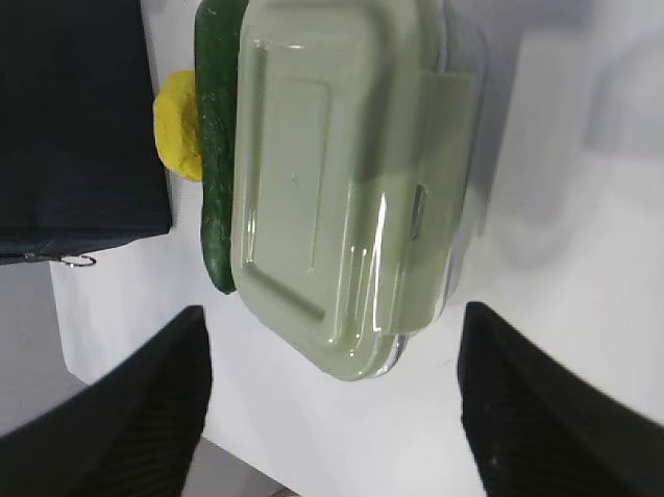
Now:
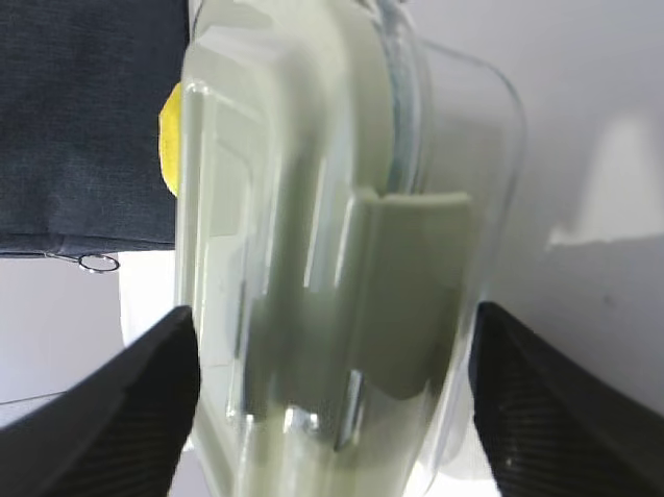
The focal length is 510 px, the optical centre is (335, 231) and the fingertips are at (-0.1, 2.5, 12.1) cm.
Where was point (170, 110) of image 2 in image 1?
[166, 98]
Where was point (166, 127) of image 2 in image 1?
[162, 113]
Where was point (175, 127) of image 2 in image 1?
[173, 110]
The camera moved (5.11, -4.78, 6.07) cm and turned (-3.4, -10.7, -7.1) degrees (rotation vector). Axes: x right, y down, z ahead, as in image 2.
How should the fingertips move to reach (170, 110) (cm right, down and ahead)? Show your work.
Match in image 1: (166, 98)
Lens distortion: small
With the camera's turn undone = (166, 98) rotated by (3.4, 10.7, 7.1) degrees = (283, 57)
Parallax in x = 283 - 170 = 113 px
Pixels from centre = 283 - 335 = -52 px
Depth = (focal length · move right - pixels from centre · move ahead) / parallax = (510 · 5.11 - (-52) · 6.07) / 113 = (2606.1 - (-315.64)) / 113 = 2921.74 / 113 = 25.9 cm
Right of the camera = (x - centre x) · depth / focal length = (170 - 335) · 25.9 / 510 = -8.4 cm
Down from the camera = (y - centre y) · depth / focal length = (110 - 231) · 25.9 / 510 = -6.1 cm
Offset = (right, down, depth) - fingertips = (-8.4, -6.1, 25.9) - (-0.1, 2.5, 12.1) = (-8.3, -8.6, 13.8) cm
Between the fingers? no
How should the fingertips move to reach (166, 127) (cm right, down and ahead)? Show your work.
Match in image 1: (162, 113)
Lens distortion: small
With the camera's turn undone = (162, 113) rotated by (3.4, 10.7, 7.1) degrees = (278, 72)
Parallax in x = 278 - 166 = 112 px
Pixels from centre = 278 - 335 = -57 px
Depth = (focal length · move right - pixels from centre · move ahead) / parallax = (510 · 5.11 - (-57) · 6.07) / 112 = (2606.1 - (-345.99)) / 112 = 2952.09 / 112 = 26.4 cm
Right of the camera = (x - centre x) · depth / focal length = (166 - 335) · 26.4 / 510 = -8.7 cm
Down from the camera = (y - centre y) · depth / focal length = (127 - 231) · 26.4 / 510 = -5.4 cm
Offset = (right, down, depth) - fingertips = (-8.7, -5.4, 26.4) - (-0.1, 2.5, 12.1) = (-8.6, -7.9, 14.3) cm
Between the fingers? no
